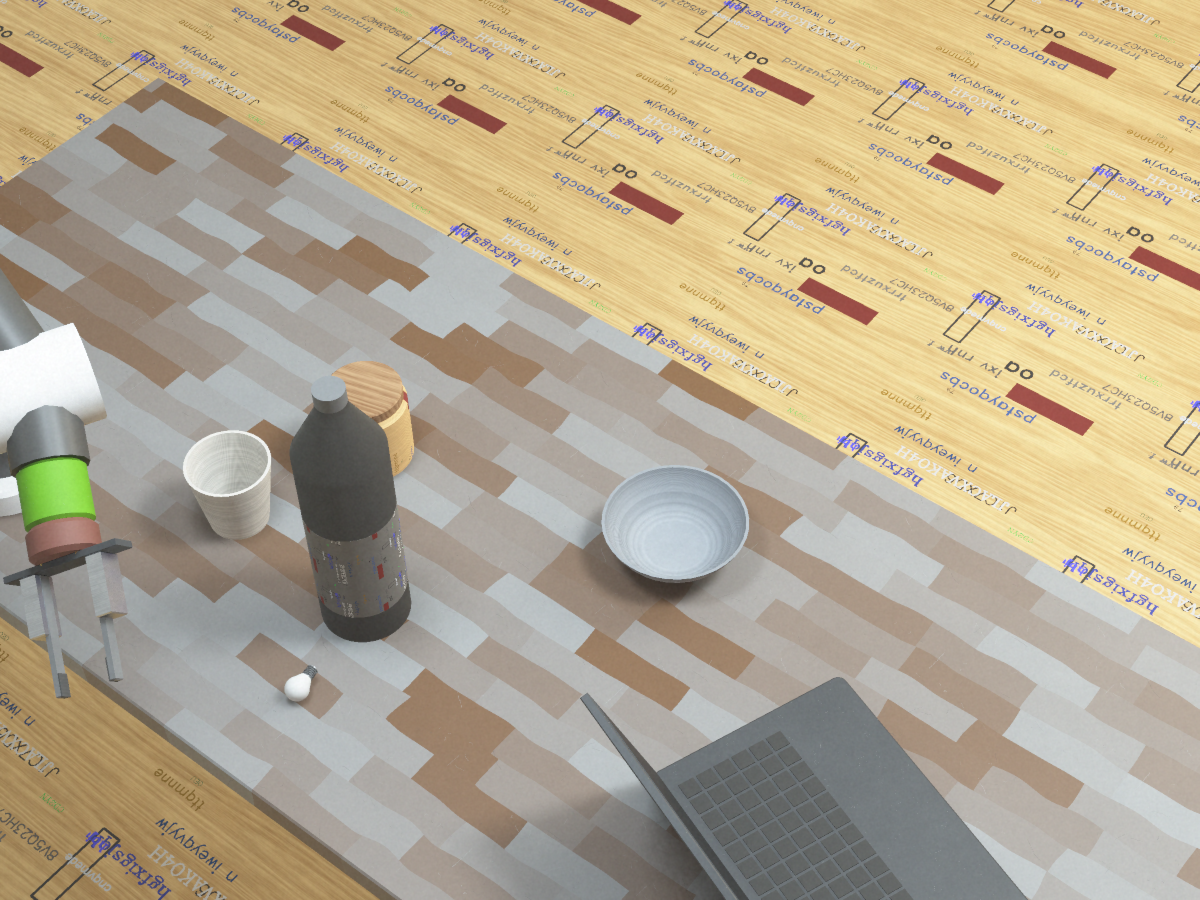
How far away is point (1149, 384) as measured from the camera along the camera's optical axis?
313.2 cm

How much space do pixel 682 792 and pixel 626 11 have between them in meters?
2.254

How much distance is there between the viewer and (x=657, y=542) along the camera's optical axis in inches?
79.68

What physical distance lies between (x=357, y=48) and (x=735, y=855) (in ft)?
7.531

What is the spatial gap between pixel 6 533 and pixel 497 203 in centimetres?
153.0

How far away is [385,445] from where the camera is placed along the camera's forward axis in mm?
1805

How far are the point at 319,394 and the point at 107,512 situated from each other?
0.429 metres

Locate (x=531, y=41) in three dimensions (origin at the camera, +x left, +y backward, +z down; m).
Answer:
(0.125, -3.724, -0.748)

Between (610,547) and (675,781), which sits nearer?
(675,781)

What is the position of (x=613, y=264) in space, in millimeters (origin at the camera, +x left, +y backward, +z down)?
(-22, -3331, -304)

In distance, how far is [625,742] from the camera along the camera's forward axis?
5.478 feet

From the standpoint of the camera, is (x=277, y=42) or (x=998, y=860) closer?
(x=998, y=860)

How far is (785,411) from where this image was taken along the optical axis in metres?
3.109

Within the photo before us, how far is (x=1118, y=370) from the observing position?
315.3cm

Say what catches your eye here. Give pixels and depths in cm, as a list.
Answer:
- bulb (300, 684): 189.7 cm
- bottle (350, 516): 181.3 cm

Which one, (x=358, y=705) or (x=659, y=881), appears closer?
(x=659, y=881)

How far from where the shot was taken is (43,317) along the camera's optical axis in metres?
2.256

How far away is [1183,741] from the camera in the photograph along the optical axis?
6.115 feet
